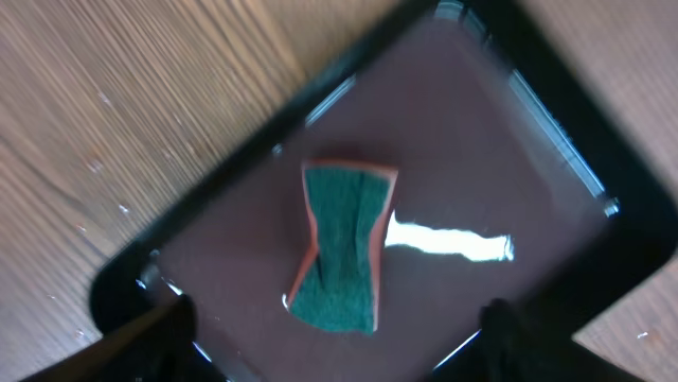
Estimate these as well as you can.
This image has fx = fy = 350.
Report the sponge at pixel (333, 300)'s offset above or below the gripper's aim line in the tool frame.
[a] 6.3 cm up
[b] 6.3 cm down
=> b
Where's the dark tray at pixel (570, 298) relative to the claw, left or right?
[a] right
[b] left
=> a
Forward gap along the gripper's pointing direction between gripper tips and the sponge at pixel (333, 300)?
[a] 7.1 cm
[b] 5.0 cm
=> a
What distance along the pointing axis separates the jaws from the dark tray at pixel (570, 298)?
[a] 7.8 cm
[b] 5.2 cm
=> a
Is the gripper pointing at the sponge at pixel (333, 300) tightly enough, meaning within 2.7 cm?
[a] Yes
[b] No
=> b
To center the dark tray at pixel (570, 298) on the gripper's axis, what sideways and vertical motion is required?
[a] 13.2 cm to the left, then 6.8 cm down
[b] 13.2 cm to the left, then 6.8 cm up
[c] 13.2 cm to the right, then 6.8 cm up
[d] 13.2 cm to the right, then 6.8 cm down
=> d
